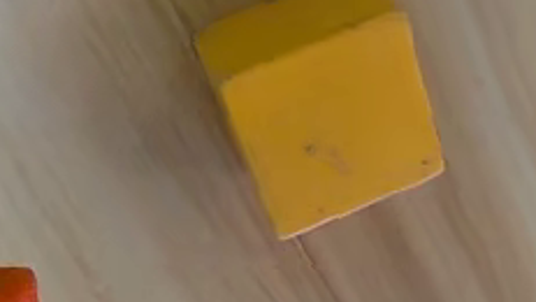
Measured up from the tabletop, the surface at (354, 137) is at 3.9 centimetres.
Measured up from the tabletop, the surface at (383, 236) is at 0.0 centimetres.
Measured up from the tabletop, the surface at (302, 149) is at 3.9 centimetres.
